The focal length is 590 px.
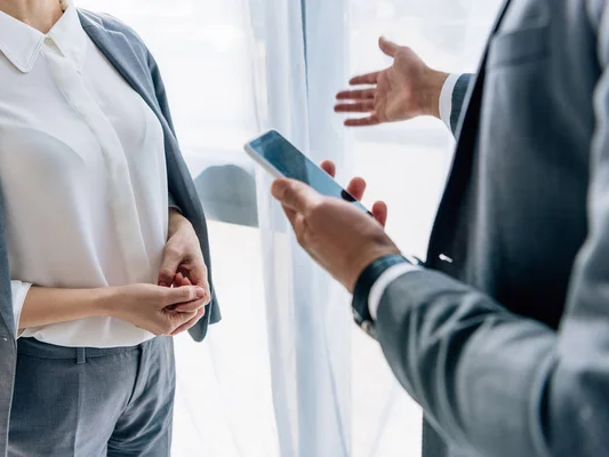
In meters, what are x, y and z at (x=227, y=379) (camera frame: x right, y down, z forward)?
(-0.19, 0.38, 1.46)

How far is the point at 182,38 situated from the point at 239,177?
0.34 metres

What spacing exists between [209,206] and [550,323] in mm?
1018

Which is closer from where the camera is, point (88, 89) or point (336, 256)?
point (336, 256)

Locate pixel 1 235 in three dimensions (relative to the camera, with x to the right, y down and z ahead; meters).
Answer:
(-0.45, 0.01, 0.87)

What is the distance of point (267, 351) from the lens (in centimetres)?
142

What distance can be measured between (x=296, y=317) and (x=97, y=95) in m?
0.61

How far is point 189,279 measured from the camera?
1.07 meters

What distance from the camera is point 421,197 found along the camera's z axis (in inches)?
44.0

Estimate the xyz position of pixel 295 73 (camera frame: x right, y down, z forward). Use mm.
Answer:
(-18, -302, 1151)

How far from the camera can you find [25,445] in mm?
973

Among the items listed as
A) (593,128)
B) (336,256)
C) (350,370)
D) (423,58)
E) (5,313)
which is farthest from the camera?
(350,370)

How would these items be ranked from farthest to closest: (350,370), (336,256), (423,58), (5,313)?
(350,370) → (423,58) → (5,313) → (336,256)

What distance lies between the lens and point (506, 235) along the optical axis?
1.68 ft

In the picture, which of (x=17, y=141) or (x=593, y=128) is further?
(x=17, y=141)

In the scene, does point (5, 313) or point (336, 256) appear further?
point (5, 313)

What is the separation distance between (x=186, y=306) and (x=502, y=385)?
68cm

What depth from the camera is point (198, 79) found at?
1.34m

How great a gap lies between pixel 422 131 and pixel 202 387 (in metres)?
0.90

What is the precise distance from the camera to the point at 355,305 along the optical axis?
54cm

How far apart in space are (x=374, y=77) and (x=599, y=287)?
2.45ft

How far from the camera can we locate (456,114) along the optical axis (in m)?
0.88

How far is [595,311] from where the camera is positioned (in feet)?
1.22
